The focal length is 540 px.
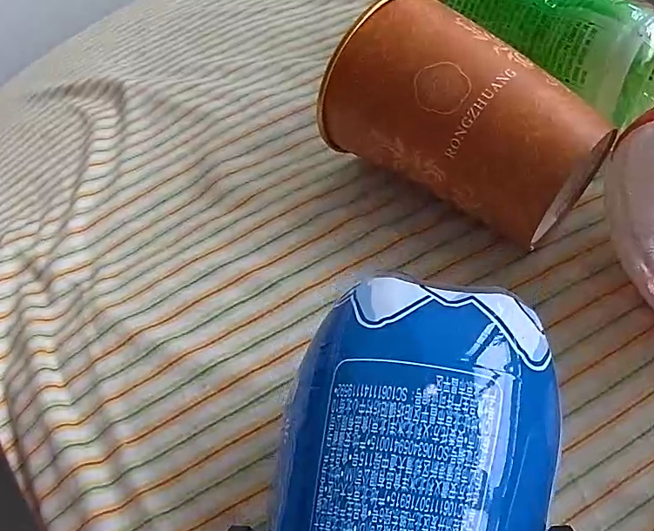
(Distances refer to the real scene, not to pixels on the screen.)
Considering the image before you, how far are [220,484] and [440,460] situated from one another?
0.09m

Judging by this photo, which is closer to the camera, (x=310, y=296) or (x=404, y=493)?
(x=404, y=493)

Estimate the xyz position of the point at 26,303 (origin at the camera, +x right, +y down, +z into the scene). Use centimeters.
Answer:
(-13.3, 0.9, 21.2)

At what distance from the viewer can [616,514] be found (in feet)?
0.42

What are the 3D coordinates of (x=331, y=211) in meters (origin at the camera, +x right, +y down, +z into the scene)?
(0.001, -0.021, 0.205)

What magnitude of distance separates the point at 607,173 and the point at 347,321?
0.10 metres

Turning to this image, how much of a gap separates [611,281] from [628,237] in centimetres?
2.1

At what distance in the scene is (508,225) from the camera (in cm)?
16.1

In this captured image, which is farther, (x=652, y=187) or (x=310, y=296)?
(x=310, y=296)

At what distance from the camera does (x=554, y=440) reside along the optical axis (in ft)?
0.32

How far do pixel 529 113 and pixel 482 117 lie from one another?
0.044ft

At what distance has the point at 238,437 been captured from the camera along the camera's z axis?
162 mm

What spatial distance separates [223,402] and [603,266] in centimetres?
13.9

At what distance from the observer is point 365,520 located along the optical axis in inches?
3.32

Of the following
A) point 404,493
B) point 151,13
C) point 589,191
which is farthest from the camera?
point 151,13

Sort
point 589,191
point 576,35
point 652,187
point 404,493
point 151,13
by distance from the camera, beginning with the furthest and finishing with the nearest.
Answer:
point 151,13
point 589,191
point 576,35
point 652,187
point 404,493

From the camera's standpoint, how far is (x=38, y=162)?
0.27m

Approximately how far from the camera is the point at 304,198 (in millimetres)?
210

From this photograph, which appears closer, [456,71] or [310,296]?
[456,71]

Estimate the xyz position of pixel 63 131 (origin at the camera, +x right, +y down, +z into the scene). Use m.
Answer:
(-0.151, -0.084, 0.277)

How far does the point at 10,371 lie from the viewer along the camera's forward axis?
19.5 centimetres

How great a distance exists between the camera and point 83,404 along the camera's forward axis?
0.587 ft

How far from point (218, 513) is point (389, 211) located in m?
0.12
